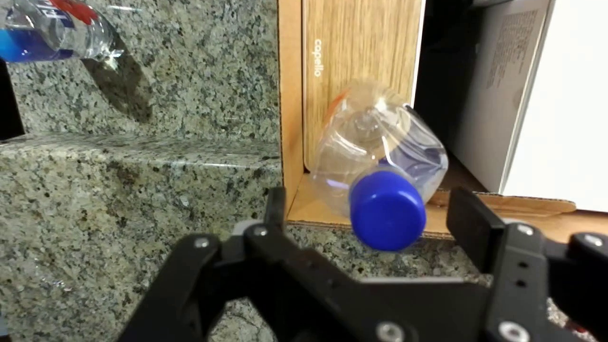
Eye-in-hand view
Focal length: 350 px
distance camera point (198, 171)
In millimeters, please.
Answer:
I'd estimate 397 mm.
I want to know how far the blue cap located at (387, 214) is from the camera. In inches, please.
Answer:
5.4 in.
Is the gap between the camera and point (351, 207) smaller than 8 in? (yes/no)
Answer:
yes
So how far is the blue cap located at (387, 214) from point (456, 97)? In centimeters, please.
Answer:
Around 26.9 cm, point to point.
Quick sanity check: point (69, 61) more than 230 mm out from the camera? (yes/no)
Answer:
yes
